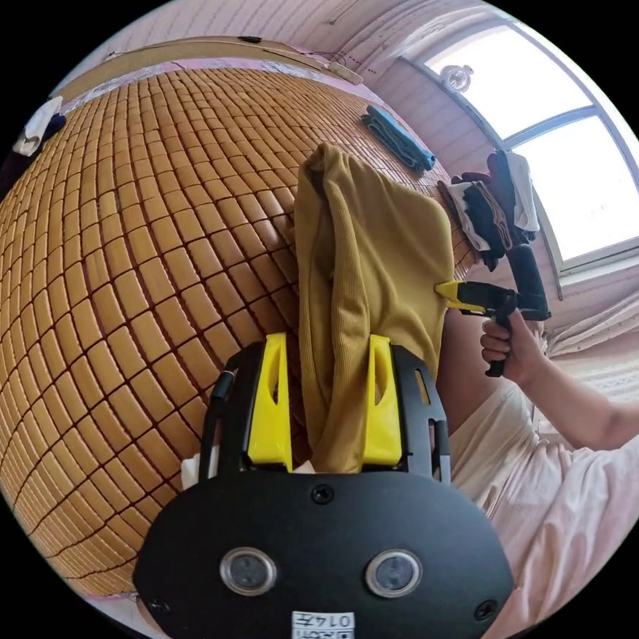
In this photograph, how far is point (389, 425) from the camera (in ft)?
0.220

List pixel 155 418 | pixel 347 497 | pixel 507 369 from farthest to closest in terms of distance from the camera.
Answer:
pixel 507 369, pixel 155 418, pixel 347 497

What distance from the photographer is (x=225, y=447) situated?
59 millimetres

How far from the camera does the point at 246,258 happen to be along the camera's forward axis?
18.3 cm

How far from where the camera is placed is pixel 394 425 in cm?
6.7

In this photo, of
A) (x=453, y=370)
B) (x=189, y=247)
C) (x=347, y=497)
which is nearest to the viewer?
(x=347, y=497)

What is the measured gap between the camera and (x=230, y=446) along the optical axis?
0.195 feet

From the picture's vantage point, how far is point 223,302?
0.162m

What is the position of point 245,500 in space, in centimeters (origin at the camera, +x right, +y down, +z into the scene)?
(-2.1, 4.8, 4.0)

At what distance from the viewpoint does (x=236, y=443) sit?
6.0 cm

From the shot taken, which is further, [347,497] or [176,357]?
[176,357]

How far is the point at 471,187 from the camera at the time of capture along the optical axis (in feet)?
1.542

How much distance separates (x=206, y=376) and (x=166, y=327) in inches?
1.91

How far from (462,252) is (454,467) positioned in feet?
1.856

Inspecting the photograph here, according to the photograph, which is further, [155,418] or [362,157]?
[362,157]

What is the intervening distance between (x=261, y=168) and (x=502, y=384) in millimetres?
518

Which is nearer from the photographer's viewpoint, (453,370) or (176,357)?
(176,357)

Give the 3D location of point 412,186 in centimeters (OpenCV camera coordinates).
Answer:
(24.2, -36.2, 45.3)

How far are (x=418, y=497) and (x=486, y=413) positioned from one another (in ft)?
1.171

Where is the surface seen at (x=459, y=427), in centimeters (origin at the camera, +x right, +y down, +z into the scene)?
(24.3, 18.5, 27.3)

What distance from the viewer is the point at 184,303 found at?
5.71 inches

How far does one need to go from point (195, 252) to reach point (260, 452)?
17.1 cm

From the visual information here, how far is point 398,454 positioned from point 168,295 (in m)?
0.181
